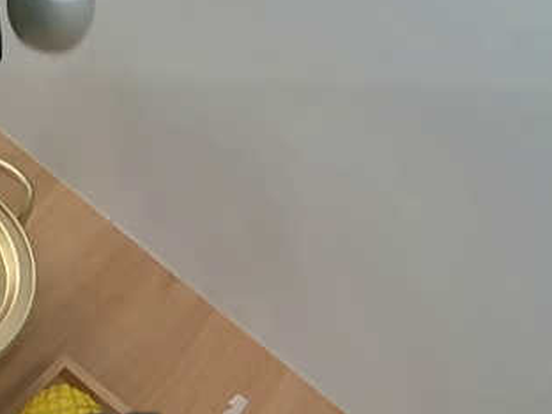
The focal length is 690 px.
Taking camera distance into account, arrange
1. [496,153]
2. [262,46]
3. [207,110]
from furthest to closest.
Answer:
1. [207,110]
2. [262,46]
3. [496,153]

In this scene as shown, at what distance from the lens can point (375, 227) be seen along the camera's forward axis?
0.492 meters

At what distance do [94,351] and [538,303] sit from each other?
321 mm

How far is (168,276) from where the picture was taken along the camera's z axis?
0.602 meters

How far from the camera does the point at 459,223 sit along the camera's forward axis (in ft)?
1.522

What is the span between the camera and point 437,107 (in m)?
0.430

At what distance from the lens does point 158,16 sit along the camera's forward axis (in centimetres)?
48.1

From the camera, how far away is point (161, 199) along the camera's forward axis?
568mm

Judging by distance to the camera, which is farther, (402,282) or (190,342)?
(190,342)

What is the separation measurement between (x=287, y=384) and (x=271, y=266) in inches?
4.46

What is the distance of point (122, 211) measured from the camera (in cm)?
59.7

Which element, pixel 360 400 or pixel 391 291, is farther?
pixel 360 400

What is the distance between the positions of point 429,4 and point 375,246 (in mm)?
173

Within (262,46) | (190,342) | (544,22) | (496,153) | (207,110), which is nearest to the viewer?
(544,22)

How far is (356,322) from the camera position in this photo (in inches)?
21.46

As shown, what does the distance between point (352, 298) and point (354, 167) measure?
0.372 feet

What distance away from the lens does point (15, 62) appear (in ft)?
1.845

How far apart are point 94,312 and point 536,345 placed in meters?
0.330

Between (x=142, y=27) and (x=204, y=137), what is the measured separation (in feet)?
0.296

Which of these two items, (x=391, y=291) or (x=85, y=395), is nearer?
(x=85, y=395)

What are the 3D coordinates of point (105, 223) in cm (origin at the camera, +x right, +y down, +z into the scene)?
(-15.3, 1.5, 60.4)

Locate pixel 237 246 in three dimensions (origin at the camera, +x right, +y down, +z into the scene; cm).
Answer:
(-3.2, 3.3, 55.9)

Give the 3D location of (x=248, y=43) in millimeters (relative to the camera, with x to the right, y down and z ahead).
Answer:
(-19, -108, 462)
